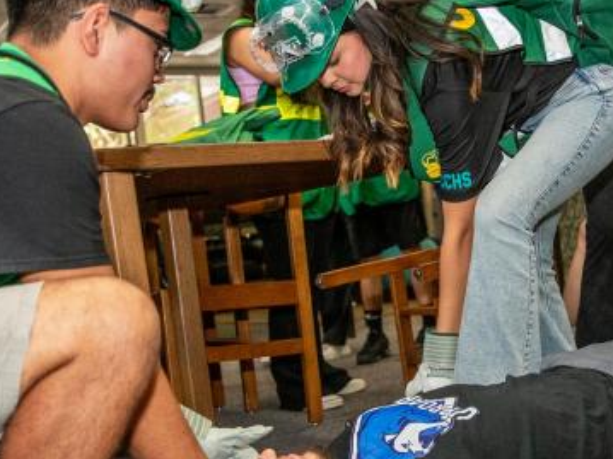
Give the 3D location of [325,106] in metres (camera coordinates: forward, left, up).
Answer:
(2.30, -0.05, 0.27)

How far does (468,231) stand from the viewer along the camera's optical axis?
88.2 inches

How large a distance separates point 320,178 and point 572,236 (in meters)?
0.78

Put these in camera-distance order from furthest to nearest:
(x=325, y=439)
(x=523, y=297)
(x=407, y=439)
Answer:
1. (x=325, y=439)
2. (x=523, y=297)
3. (x=407, y=439)

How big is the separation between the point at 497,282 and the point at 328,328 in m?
2.64

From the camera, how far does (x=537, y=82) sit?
2229 millimetres

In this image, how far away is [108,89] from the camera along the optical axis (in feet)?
5.46

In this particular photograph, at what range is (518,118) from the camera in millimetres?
2265

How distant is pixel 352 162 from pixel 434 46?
1.00 feet

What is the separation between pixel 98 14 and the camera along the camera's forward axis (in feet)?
5.37

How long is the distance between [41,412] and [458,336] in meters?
1.02

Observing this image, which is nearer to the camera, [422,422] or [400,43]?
[422,422]

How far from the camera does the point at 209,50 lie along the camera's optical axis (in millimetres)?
13004

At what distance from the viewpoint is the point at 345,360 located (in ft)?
16.7

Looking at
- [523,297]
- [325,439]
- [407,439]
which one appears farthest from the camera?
[325,439]

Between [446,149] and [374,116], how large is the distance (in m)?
0.17

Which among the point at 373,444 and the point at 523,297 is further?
the point at 523,297

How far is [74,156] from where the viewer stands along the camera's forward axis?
1381 mm

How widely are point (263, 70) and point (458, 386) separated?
1954 millimetres

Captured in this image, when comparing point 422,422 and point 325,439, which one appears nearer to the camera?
point 422,422

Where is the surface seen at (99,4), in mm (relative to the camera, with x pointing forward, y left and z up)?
(1644, 298, 335)

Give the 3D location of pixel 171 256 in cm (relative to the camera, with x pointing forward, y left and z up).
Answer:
(263, 32, -7)

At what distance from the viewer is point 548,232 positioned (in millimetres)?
2282
